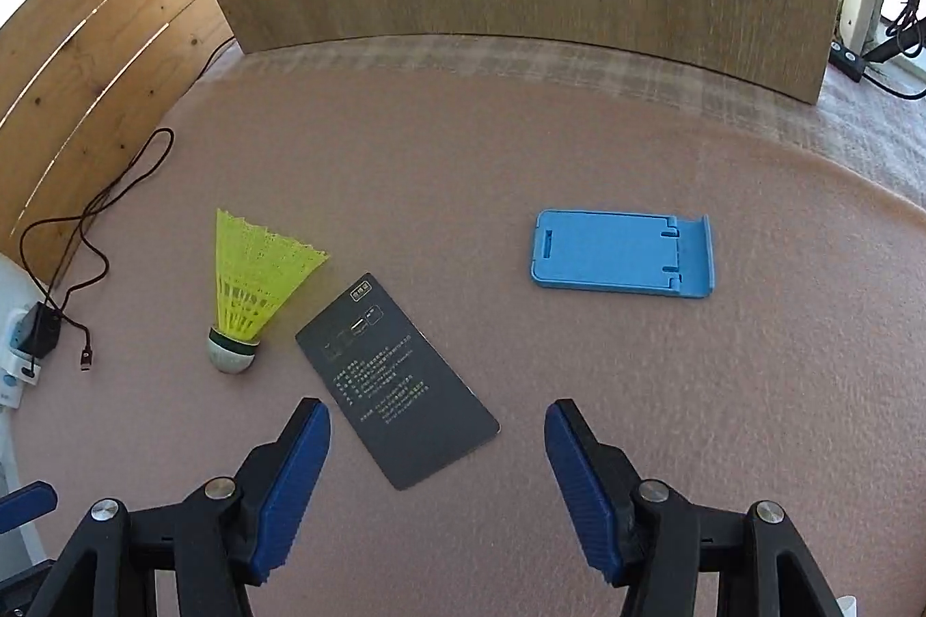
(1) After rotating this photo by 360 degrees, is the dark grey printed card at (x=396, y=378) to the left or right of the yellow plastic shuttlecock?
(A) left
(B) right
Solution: B
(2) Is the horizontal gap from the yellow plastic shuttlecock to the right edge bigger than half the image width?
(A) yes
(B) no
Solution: A
